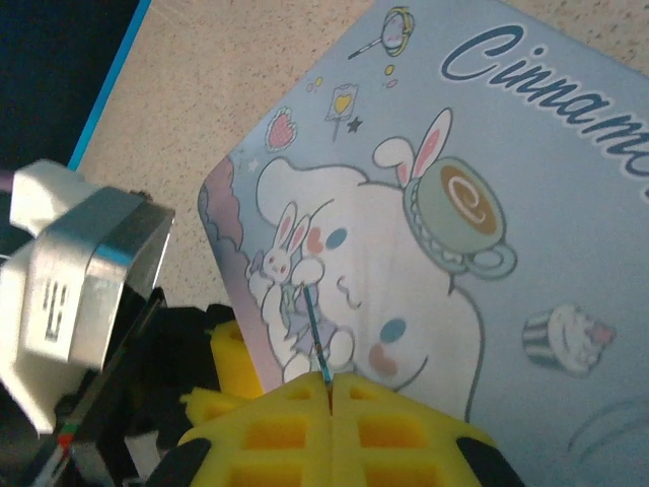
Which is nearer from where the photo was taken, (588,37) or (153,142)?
(588,37)

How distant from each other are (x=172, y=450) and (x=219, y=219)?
0.113 meters

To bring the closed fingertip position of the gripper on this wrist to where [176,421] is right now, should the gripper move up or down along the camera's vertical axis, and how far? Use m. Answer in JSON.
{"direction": "down", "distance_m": 0.022}

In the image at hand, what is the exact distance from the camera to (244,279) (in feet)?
0.477

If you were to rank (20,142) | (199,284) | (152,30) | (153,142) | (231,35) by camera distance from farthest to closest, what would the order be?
(20,142), (152,30), (153,142), (231,35), (199,284)

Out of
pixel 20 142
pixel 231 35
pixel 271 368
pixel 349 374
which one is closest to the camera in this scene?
pixel 349 374

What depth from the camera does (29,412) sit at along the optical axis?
0.124 metres

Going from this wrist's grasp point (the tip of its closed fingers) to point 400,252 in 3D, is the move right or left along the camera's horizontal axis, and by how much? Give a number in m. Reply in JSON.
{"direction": "right", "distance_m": 0.019}

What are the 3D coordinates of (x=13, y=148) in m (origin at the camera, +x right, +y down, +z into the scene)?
(-0.435, -0.138, 0.547)

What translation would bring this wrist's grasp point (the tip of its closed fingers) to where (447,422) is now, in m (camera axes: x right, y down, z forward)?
(0.020, -0.004, -0.025)

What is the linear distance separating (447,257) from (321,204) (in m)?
0.049

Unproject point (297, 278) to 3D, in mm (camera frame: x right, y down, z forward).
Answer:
(-9, 10, 132)

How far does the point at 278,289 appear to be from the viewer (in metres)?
0.135

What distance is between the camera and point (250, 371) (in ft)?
0.524

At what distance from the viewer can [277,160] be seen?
0.499 ft

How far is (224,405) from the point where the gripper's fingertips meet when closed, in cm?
5.7

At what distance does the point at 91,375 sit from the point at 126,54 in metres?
0.573

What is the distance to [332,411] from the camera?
0.073 m

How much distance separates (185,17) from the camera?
447mm

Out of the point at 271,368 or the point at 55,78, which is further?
the point at 55,78

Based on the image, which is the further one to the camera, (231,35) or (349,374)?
(231,35)

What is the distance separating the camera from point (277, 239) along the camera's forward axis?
0.465 feet

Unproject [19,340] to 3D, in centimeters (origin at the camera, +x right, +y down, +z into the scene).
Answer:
(-8.6, 2.6, 11.0)

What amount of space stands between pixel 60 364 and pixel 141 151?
341 mm

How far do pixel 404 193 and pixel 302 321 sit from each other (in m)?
0.050

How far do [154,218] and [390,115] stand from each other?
0.082 meters

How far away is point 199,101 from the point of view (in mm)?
372
